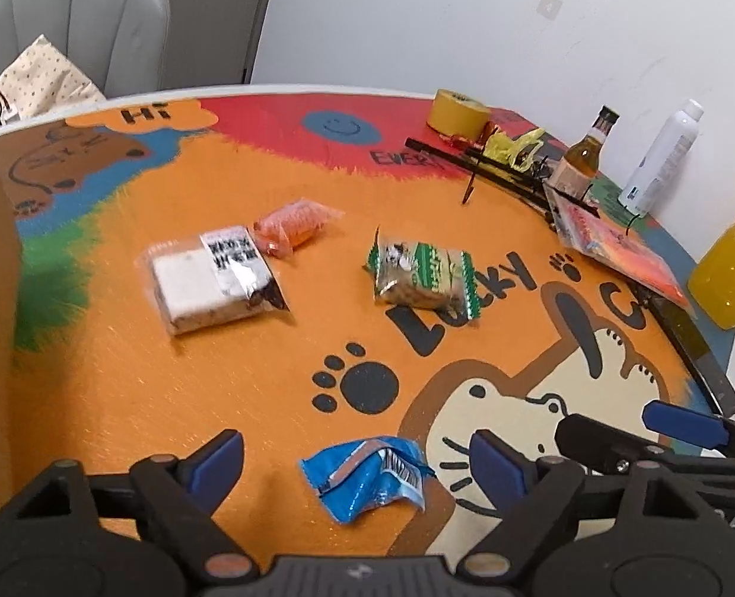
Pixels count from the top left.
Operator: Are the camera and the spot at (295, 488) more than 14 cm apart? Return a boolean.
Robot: True
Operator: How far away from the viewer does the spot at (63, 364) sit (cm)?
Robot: 19.0 cm.
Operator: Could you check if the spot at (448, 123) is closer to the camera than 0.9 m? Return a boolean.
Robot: True
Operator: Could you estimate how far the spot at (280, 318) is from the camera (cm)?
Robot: 25.7 cm.
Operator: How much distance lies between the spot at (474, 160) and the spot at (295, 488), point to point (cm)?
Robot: 45.8 cm.
